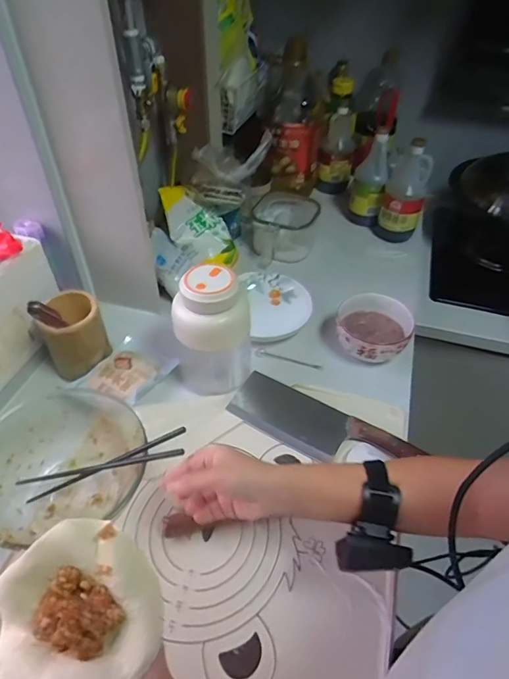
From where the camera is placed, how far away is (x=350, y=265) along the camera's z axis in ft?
3.342

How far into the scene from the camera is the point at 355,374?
0.757 metres

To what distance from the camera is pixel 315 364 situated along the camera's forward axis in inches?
29.44

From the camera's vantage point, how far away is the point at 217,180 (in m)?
0.886

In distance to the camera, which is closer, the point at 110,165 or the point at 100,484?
the point at 100,484

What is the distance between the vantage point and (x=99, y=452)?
0.615m

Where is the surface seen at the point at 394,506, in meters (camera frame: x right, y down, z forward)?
(0.137, 0.164, 0.435)

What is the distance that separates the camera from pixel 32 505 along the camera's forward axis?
21.99 inches

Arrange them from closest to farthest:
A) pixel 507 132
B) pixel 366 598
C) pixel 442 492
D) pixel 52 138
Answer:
pixel 442 492
pixel 366 598
pixel 52 138
pixel 507 132

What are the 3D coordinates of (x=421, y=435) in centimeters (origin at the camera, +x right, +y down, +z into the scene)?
(38.5, 22.3, 102.5)

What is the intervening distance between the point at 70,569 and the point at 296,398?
16.20 inches

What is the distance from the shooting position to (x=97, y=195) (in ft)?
2.285

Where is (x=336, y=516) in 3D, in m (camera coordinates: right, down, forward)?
(0.083, 0.179, 0.449)

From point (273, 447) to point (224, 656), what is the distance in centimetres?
25.9

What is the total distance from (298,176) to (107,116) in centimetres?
59.2

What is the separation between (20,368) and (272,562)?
1.553ft

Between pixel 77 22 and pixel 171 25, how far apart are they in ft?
1.176

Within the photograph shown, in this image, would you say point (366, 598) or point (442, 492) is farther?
point (366, 598)

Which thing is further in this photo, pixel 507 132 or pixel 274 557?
pixel 507 132

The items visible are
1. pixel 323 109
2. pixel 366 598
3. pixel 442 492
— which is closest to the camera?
pixel 442 492

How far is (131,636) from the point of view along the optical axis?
0.345m

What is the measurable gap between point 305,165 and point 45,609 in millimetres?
1040

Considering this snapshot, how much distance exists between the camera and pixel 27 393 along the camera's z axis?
70.5 cm
